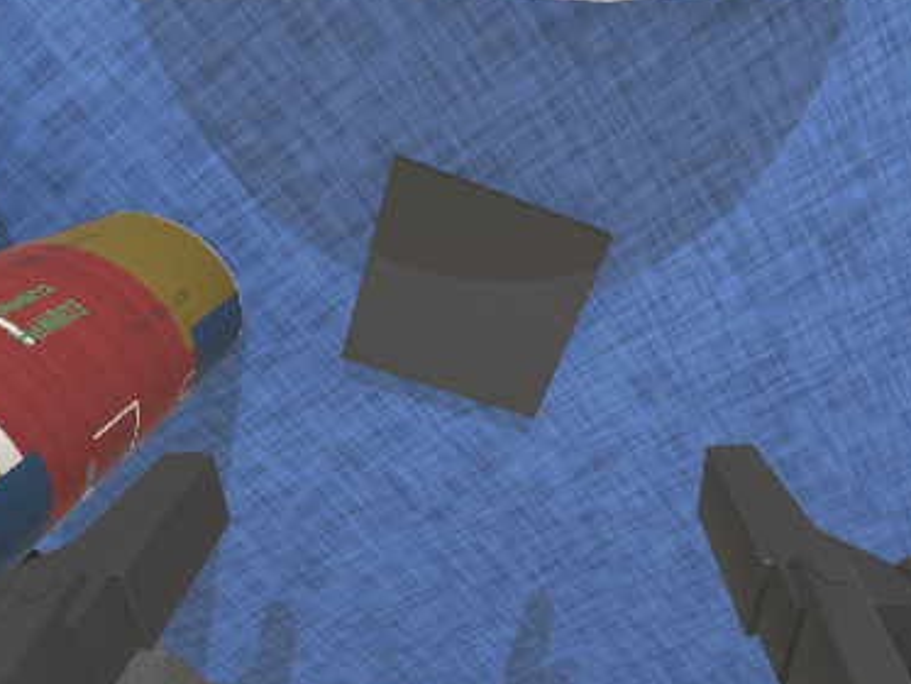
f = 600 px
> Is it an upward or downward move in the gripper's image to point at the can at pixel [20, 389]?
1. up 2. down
1. up
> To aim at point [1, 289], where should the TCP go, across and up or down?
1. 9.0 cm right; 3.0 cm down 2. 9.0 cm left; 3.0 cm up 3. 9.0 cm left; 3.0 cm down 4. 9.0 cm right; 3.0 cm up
2. 9.0 cm left; 3.0 cm up
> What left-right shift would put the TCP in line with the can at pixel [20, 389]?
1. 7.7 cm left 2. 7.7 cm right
1. 7.7 cm left
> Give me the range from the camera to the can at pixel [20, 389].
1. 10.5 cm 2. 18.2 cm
1. 10.5 cm
